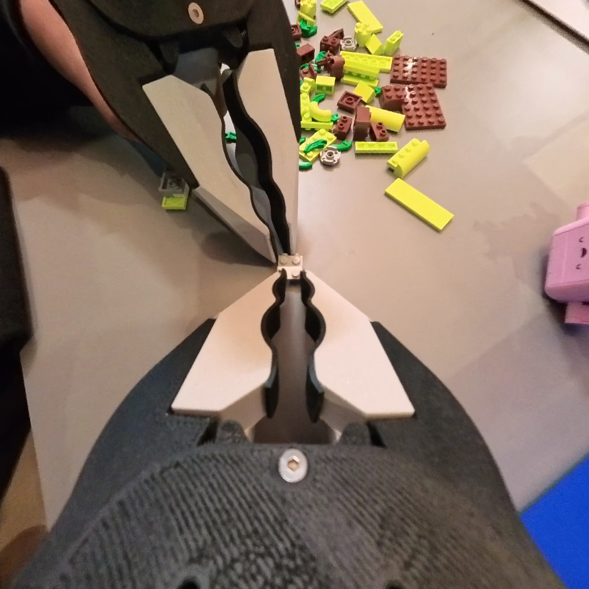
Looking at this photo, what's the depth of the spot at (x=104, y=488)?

5.0 cm

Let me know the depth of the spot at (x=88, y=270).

16.8 cm

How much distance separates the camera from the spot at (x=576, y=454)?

13.0 cm

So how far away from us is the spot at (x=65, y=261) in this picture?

17.0 cm

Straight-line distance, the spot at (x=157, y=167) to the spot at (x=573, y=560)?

33.4 cm

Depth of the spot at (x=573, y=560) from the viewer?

11.3 cm

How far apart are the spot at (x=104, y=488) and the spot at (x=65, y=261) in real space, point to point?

18.1 cm

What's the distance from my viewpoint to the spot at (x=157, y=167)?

19.4 cm

